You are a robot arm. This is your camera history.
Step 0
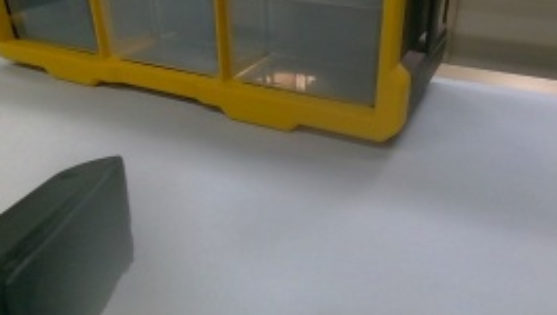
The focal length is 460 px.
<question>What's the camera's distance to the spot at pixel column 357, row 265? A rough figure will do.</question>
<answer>208 mm</answer>
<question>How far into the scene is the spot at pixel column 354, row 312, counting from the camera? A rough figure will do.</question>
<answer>186 mm</answer>
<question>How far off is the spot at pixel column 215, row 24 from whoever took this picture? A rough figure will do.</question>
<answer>329 mm</answer>
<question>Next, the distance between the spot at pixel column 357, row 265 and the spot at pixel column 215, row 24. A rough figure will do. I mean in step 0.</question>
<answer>205 mm</answer>
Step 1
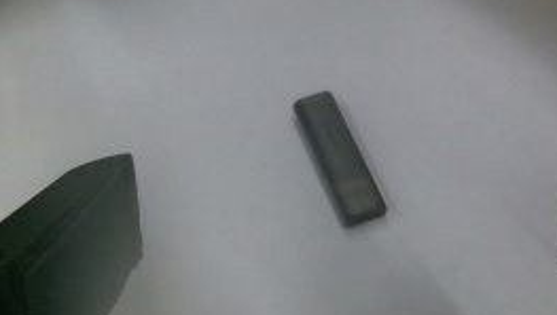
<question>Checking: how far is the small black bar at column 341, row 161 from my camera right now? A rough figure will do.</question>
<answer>176 mm</answer>
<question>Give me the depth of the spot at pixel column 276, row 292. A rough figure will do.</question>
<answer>158 mm</answer>
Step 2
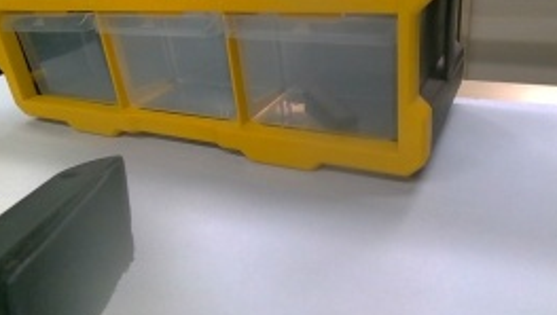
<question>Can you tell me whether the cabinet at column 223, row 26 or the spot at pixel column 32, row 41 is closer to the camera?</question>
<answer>the cabinet at column 223, row 26</answer>
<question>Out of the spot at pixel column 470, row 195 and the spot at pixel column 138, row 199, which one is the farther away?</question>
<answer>the spot at pixel column 138, row 199</answer>
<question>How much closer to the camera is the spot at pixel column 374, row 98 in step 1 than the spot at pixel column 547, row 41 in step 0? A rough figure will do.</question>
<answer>1093 mm</answer>
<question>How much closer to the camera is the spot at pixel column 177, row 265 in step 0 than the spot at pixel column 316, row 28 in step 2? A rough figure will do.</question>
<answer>58 mm</answer>
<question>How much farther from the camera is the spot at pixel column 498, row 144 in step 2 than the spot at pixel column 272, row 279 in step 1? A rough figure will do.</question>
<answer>155 mm</answer>
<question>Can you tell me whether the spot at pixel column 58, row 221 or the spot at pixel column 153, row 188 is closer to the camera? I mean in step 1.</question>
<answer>the spot at pixel column 58, row 221</answer>
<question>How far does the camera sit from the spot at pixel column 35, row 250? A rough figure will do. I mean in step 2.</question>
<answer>66 mm</answer>
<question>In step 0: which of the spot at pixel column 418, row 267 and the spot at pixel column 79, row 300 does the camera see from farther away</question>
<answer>the spot at pixel column 418, row 267</answer>
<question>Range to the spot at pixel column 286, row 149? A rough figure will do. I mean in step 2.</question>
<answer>317 mm</answer>
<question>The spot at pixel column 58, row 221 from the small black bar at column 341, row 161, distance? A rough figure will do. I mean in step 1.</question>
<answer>120 mm</answer>
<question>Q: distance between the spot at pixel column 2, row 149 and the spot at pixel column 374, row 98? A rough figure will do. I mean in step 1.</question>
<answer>174 mm</answer>
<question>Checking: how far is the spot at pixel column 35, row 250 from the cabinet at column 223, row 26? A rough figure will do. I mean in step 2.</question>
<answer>256 mm</answer>
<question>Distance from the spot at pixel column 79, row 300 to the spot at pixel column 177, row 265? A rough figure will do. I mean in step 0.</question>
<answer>140 mm</answer>
